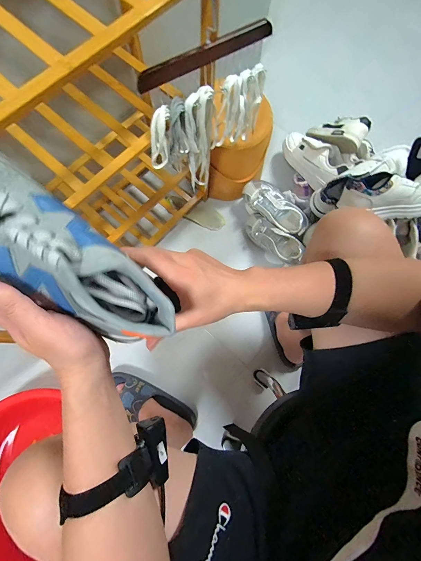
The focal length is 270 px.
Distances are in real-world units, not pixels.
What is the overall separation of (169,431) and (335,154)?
3.166ft

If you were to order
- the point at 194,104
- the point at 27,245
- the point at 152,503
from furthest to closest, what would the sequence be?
1. the point at 194,104
2. the point at 152,503
3. the point at 27,245

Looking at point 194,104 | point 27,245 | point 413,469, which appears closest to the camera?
point 27,245

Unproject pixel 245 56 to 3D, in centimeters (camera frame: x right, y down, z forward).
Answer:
(6.7, -43.2, 51.9)

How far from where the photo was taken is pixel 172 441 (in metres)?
0.683

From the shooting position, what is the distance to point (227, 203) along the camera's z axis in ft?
3.279

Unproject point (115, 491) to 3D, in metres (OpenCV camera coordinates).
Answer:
(-0.093, 0.207, 0.264)

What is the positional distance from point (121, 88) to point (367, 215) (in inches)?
21.04

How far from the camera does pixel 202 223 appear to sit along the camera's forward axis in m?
0.963

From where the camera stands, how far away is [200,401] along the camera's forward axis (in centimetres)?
82.6

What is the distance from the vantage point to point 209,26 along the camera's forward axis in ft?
1.421

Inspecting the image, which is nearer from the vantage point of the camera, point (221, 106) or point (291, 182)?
point (221, 106)

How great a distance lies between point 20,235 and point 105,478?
0.241 m

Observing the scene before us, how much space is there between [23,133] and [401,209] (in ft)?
2.921

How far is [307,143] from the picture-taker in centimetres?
90.9

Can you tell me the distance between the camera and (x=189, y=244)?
99.5cm

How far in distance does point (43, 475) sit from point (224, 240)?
32.14 inches

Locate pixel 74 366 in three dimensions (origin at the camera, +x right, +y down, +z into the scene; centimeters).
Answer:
(-13.1, 8.3, 26.0)

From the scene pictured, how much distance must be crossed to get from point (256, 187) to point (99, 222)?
502 millimetres

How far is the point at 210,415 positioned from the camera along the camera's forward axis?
81.1 centimetres

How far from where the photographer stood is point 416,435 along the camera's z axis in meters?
0.266

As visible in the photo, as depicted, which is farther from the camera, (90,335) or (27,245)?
(90,335)

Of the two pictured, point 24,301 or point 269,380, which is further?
point 269,380
